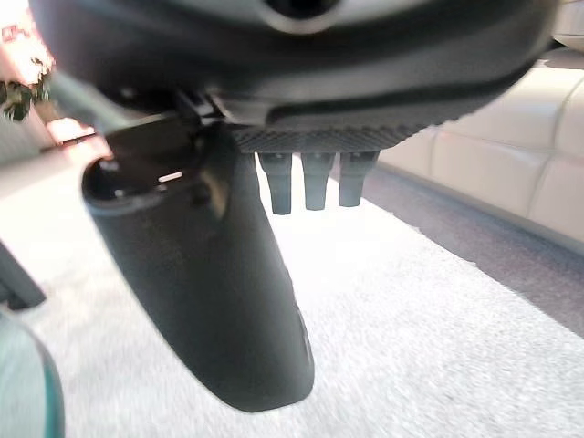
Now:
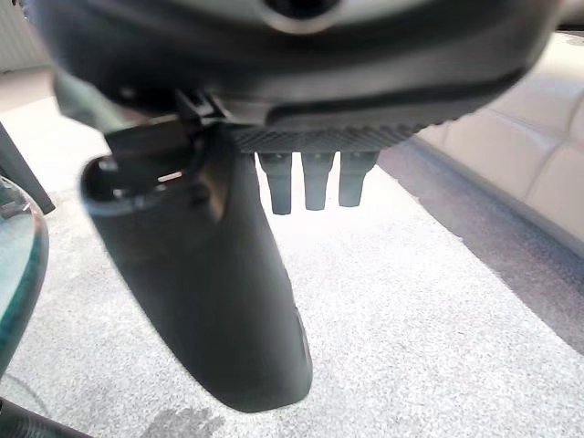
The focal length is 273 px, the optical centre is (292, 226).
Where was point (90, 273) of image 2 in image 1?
[92, 368]
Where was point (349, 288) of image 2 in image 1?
[376, 338]
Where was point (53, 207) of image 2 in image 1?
[45, 297]
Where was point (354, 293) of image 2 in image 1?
[383, 343]
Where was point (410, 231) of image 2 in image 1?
[421, 263]
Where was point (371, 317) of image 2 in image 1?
[408, 368]
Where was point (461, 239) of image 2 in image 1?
[474, 264]
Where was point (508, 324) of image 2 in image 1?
[551, 350]
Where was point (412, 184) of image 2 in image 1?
[409, 214]
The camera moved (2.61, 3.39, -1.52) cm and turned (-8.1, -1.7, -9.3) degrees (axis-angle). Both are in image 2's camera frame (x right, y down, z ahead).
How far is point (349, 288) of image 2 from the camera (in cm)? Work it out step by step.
Match in image 1: (376, 338)
Lens distortion: small
With the camera's turn undone = (376, 338) rotated by (8.1, 1.7, 9.3) degrees = (365, 308)
Disparity in y = 308 - 288 = 20 px
Pixels from centre = 308 - 226 = 82 px
Depth = (focal length × move down - pixels from centre × move ahead) / disparity = (273 × 3.39 - 82 × (-1.52)) / 20 = (925.47 - (-124.64)) / 20 = 1050.11 / 20 = 52.5 cm
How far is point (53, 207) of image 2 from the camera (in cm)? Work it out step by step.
Match in image 1: (45, 297)
Lens distortion: small
With the camera's turn undone = (45, 297) rotated by (8.1, 1.7, 9.3) degrees = (58, 218)
Disparity in y = 218 - 207 = 11 px
Pixels from centre = 218 - 226 = -8 px
Depth = (focal length × move down - pixels from centre × move ahead) / disparity = (273 × 3.39 - (-8) × (-1.52)) / 11 = (925.47 - 12.16) / 11 = 913.31 / 11 = 83.0 cm
